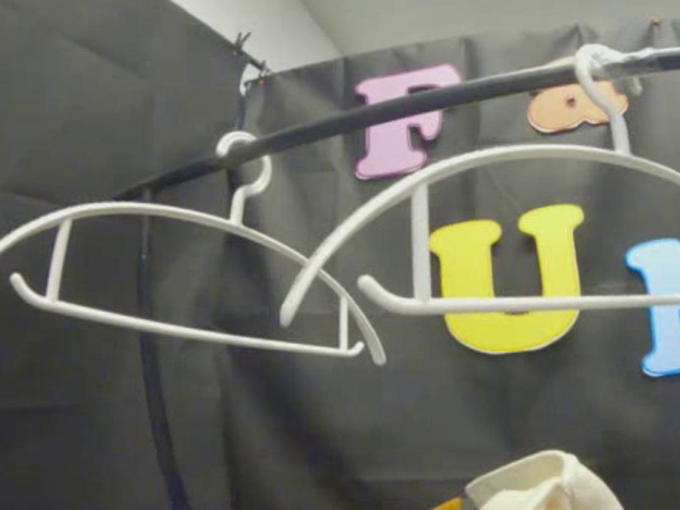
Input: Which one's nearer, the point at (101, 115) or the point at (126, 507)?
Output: The point at (126, 507).
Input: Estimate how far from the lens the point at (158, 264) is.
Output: 41.1 inches.
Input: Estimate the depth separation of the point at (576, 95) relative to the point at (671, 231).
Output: 9.0 inches.
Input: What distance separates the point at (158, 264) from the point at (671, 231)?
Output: 42.2 inches.
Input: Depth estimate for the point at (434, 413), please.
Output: 33.4 inches.
